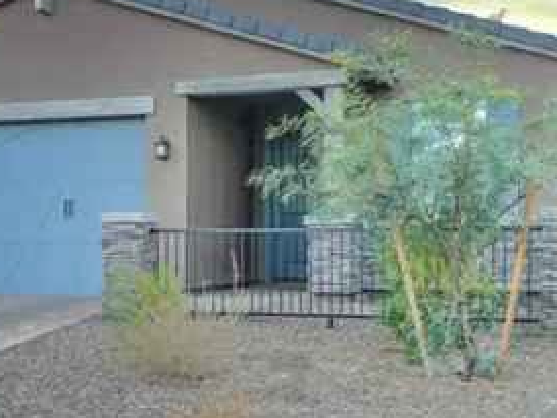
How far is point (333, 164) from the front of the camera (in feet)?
29.5

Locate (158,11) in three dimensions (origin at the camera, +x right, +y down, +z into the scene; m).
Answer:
(-1.69, -2.76, 14.93)

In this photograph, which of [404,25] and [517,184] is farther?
[404,25]

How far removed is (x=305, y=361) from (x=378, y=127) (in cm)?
236

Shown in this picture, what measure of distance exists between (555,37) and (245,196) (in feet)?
17.0

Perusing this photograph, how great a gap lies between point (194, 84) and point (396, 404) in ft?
24.6

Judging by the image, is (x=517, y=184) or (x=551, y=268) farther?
(x=551, y=268)

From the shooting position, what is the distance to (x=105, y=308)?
12431mm

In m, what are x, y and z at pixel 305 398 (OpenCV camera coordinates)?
(0.20, 1.49, 8.49)

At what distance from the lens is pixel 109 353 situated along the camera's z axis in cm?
1036

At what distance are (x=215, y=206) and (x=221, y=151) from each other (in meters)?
0.83

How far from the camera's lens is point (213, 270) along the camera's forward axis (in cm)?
1540

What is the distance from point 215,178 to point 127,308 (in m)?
5.65

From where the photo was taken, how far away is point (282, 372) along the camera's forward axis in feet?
31.0

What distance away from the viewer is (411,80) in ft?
33.3

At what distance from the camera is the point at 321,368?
9562 millimetres

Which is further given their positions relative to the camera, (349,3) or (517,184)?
(349,3)

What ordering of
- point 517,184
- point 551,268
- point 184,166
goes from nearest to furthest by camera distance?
point 517,184 < point 551,268 < point 184,166

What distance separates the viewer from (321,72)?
553 inches

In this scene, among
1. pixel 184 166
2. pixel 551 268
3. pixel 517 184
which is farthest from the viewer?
pixel 184 166

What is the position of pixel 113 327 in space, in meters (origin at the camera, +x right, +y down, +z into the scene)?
(-1.80, 1.28, 11.58)

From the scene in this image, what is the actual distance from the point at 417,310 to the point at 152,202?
20.9 feet

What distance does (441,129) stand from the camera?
29.1ft
